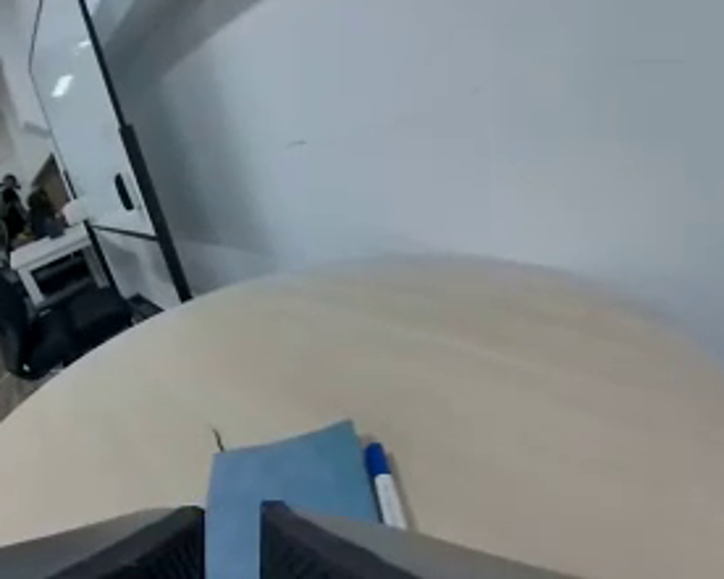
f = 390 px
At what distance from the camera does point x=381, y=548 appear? 3.3 inches from the camera.
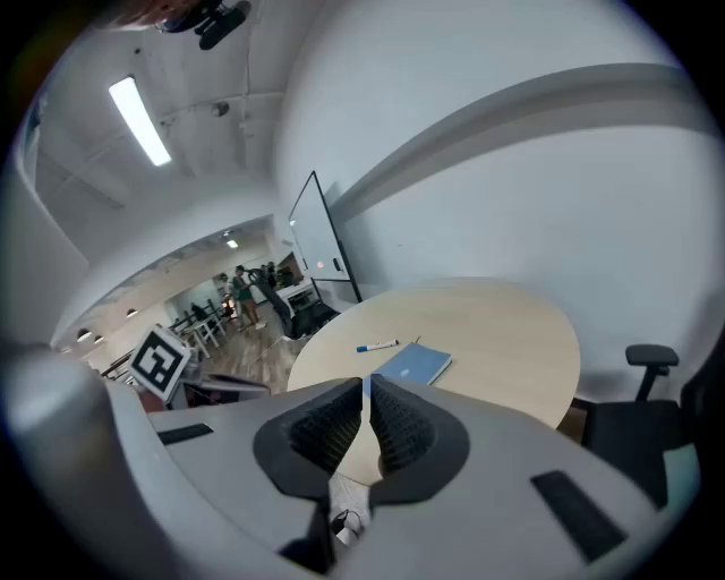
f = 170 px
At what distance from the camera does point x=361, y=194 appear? 57.2 inches from the camera.
